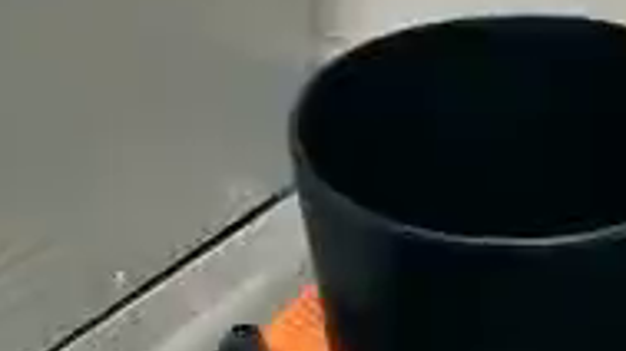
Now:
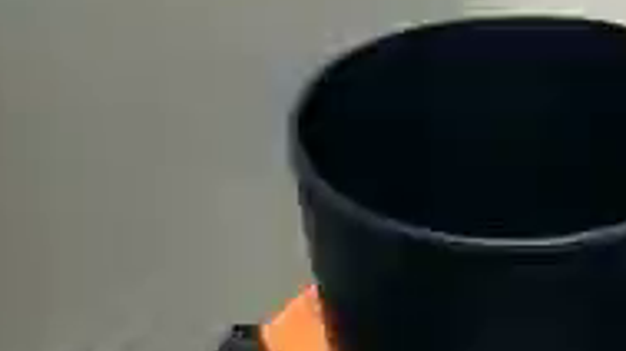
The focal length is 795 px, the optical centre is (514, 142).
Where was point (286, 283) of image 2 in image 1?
[164, 216]
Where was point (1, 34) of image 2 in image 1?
out of view
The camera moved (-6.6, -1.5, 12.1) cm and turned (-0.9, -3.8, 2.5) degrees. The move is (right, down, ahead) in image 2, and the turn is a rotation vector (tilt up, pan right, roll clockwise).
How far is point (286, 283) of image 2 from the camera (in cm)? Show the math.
Same point in image 1: (164, 216)
Lens distortion: small
Corrected for the turn = (164, 216) rotated by (0.9, 3.8, -2.5) degrees = (229, 215)
Disparity in y = 215 - 283 = -68 px
Pixels from centre = 215 - 142 = 73 px
Depth = (focal length * move down - pixels from centre * move ahead) / disparity = (795 * (-1.5) - 73 * 12.1) / (-68) = (-1192.5 - 883.3) / (-68) = -2075.8 / (-68) = 30.5 cm
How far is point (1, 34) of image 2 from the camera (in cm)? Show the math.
Same point in image 1: out of view, so can't triangulate
Estimated depth: about 19.4 cm
